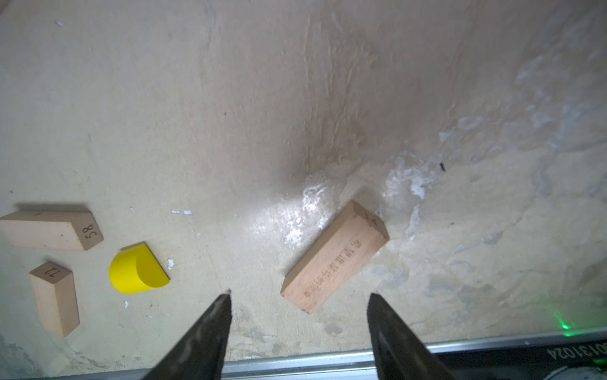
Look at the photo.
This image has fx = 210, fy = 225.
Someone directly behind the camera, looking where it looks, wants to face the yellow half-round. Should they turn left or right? Left
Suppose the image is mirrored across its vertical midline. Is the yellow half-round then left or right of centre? Right
